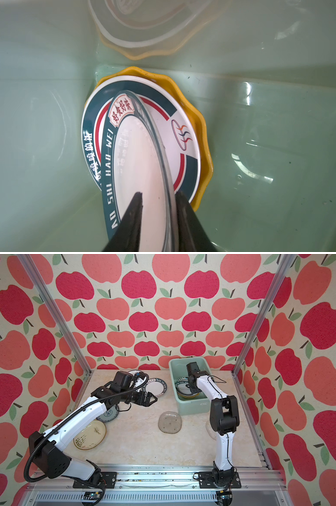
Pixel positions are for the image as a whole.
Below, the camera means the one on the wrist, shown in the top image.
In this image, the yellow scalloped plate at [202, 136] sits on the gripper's right.
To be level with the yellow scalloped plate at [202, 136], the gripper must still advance 6 centimeters.
